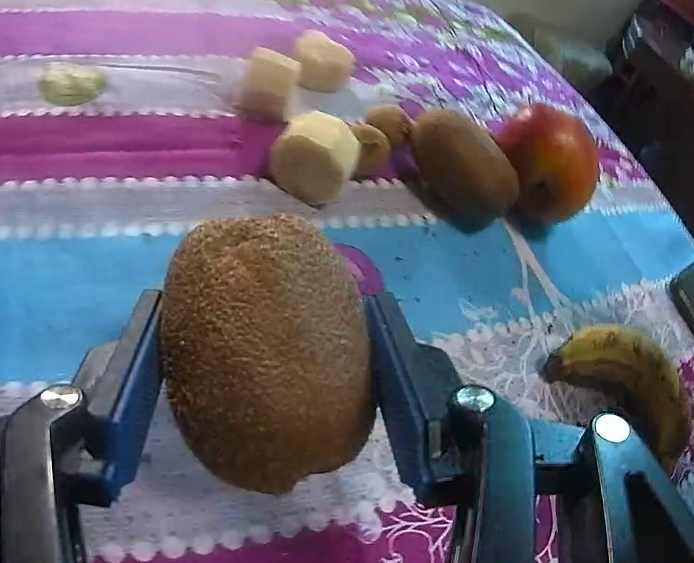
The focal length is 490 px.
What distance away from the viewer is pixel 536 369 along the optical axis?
0.21m

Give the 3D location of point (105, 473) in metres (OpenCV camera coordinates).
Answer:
(-0.037, 0.033, 0.067)

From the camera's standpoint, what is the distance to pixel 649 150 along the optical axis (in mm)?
1241

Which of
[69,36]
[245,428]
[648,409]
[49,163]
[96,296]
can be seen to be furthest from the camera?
[69,36]

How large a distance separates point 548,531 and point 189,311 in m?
0.17

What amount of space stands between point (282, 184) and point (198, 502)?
140mm

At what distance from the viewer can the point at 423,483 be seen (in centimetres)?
7.5

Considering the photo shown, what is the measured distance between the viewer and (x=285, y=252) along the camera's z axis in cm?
10.5

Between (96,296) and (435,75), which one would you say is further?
(435,75)

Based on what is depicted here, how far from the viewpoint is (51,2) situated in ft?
0.79

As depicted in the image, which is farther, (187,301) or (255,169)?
(255,169)

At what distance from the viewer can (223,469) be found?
9.4 centimetres

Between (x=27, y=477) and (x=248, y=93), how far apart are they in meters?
0.21

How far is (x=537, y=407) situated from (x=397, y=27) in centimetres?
32.6

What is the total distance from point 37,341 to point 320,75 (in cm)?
21.2

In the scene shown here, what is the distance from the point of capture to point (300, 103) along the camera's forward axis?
0.852ft

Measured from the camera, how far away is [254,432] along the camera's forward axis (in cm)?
8.9

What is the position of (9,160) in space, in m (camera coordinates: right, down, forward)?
(-0.146, -0.048, 0.168)

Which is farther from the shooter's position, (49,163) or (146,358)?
(49,163)

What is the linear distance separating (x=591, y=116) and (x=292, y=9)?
303 millimetres

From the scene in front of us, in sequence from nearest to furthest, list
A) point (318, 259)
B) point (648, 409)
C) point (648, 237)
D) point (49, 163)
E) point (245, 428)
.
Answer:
1. point (245, 428)
2. point (318, 259)
3. point (49, 163)
4. point (648, 409)
5. point (648, 237)

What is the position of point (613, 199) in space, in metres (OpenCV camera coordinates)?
(0.207, -0.052, 0.328)

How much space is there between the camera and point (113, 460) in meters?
0.07
